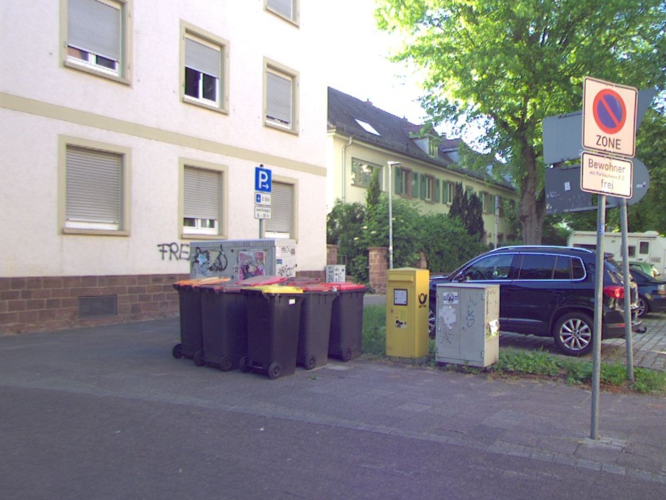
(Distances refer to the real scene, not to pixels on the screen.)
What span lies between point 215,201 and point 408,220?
8.81 m

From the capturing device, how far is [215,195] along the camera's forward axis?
14341 millimetres

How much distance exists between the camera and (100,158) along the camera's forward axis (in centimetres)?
1195

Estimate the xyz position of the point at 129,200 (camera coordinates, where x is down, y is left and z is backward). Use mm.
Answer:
(-981, 4196, -12286)

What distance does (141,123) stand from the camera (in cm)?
1249

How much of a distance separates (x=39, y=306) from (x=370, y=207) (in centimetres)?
1303

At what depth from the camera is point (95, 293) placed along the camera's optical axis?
11661 mm

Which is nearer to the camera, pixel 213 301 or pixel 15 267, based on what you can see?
pixel 213 301

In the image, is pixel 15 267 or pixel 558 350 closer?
pixel 558 350

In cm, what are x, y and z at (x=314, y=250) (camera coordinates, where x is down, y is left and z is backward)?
(2, 53, -1720)

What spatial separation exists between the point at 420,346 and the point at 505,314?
83.2 inches

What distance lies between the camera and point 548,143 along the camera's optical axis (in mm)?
7439

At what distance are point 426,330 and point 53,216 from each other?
734cm

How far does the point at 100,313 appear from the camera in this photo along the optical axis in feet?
38.4

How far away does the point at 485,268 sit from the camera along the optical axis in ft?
35.8

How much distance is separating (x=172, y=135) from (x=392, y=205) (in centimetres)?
936

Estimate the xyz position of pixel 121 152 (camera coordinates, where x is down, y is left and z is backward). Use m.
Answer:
(-1.93, 4.33, -12.25)

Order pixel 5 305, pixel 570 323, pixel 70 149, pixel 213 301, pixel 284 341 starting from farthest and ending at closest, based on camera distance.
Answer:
pixel 70 149
pixel 5 305
pixel 570 323
pixel 213 301
pixel 284 341

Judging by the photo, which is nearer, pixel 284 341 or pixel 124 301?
pixel 284 341

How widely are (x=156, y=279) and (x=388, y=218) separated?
10.3 m

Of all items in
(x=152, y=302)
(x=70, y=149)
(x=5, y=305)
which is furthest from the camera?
(x=152, y=302)

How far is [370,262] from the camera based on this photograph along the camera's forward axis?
20.5 metres

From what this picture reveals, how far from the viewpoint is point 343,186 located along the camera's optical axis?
25.3 m
